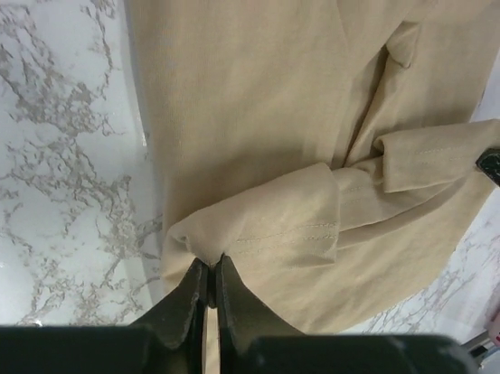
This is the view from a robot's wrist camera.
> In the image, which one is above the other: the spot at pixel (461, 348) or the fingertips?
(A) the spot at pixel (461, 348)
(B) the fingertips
B
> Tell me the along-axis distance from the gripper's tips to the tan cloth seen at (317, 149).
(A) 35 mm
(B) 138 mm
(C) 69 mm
C
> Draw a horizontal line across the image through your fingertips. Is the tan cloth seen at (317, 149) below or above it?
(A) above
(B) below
A
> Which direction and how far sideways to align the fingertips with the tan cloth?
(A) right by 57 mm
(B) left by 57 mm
A
